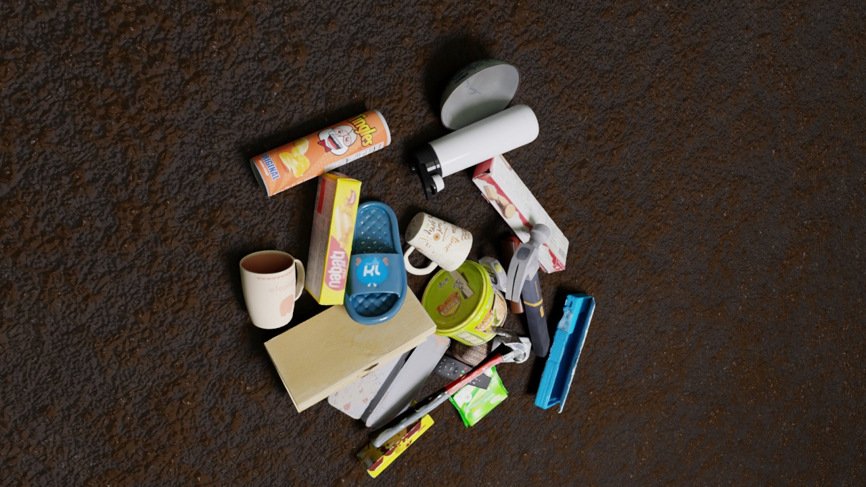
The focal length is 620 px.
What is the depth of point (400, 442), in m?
1.15
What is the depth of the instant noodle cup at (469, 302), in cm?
111.7
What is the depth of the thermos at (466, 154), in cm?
105.6
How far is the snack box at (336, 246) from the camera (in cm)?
98.7
